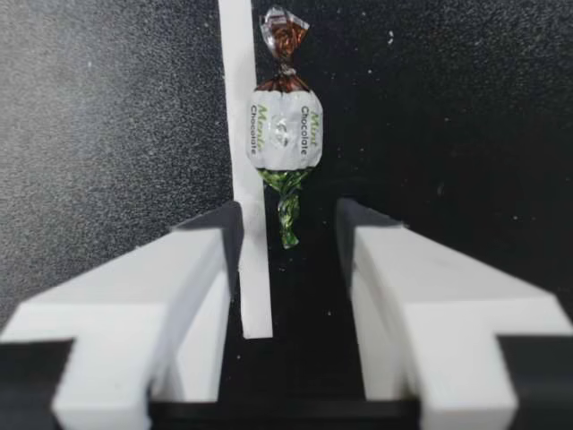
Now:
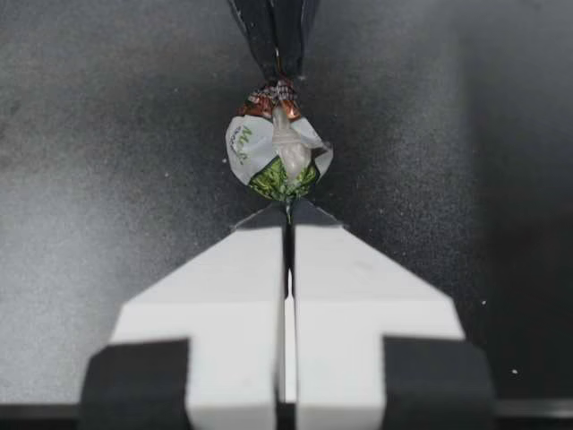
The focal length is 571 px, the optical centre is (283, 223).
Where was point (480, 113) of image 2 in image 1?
out of view
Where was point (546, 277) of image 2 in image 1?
out of view
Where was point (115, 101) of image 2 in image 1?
out of view
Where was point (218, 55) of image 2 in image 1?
out of view
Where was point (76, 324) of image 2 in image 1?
out of view
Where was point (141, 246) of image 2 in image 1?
out of view
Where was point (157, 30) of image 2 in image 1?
out of view
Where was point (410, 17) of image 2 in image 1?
out of view
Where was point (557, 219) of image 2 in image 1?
out of view
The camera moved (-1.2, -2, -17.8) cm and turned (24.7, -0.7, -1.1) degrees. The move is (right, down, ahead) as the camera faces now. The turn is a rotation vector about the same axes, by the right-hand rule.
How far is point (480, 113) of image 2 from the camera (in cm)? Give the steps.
In image 1: out of view, so can't triangulate
Estimated depth ≈ 38.1 cm
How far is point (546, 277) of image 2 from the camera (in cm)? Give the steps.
In image 1: out of view, so can't triangulate
Estimated depth ≈ 34.3 cm
